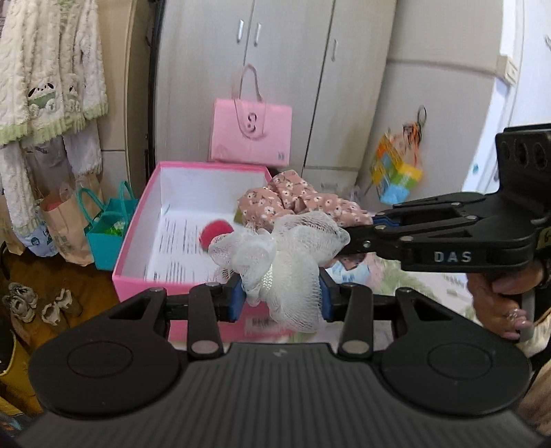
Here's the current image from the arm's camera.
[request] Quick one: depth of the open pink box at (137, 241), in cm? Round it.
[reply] Estimated at 29 cm.
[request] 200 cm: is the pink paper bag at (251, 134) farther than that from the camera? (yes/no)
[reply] no
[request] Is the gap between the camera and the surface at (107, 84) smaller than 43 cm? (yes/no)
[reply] no
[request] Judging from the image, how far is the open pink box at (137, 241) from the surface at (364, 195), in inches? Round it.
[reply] Estimated: 49 in.
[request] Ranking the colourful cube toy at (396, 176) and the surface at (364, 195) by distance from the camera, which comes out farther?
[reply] the surface at (364, 195)
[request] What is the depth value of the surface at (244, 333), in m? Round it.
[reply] Looks like 0.27 m.
